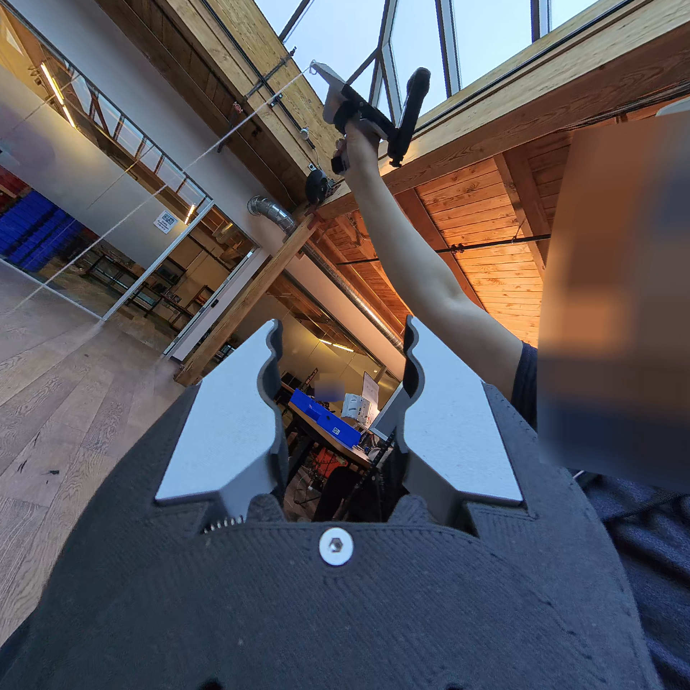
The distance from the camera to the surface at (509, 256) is 344.4 centimetres.
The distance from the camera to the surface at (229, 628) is 4.2 centimetres.
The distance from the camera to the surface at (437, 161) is 233.8 centimetres.
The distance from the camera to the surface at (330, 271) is 484.5 centimetres.
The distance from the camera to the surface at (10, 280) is 303.8 centimetres.
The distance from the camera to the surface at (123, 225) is 405.8 centimetres.
